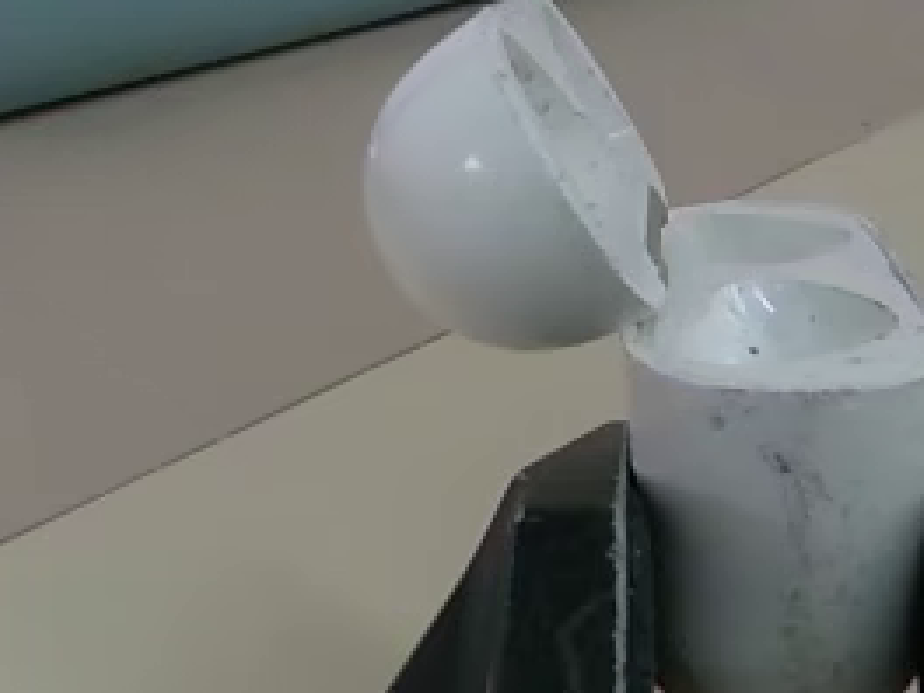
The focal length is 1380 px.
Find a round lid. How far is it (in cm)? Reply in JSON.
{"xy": [512, 197], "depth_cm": 7.9}
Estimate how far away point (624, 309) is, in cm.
8.3
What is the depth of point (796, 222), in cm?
10.4
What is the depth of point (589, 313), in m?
0.083
